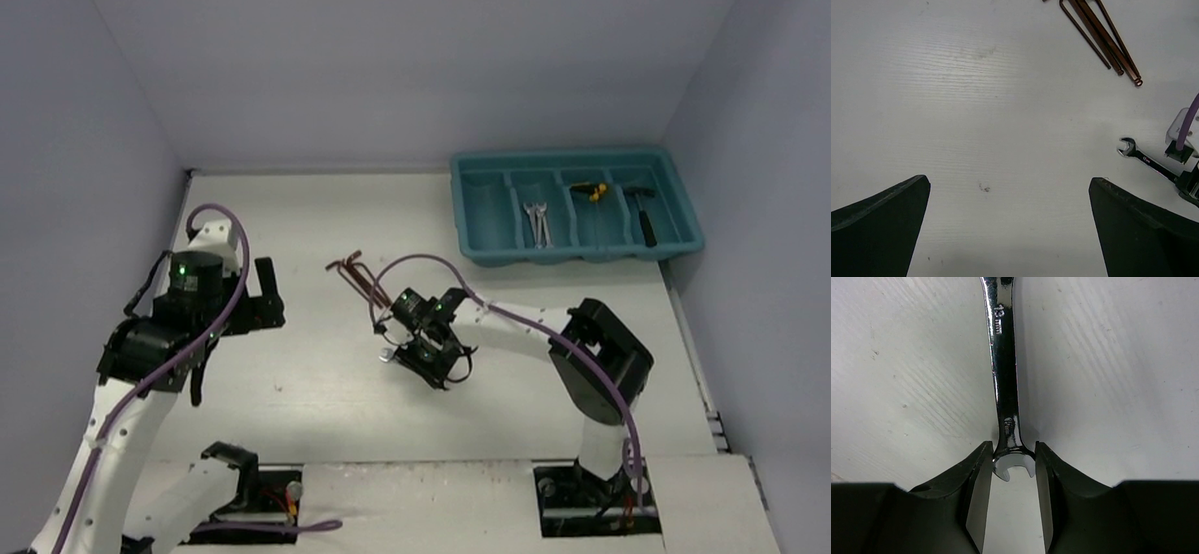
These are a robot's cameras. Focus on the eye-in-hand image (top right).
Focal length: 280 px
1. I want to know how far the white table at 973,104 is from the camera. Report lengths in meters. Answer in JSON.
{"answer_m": 0.383}
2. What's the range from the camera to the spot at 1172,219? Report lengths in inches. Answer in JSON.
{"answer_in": 3.3}
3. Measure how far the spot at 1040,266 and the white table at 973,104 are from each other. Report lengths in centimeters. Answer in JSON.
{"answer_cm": 24.7}
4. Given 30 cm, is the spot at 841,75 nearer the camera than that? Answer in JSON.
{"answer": false}
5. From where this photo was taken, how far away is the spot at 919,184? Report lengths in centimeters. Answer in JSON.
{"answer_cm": 13.8}
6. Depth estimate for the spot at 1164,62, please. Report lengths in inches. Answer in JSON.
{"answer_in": 16.4}
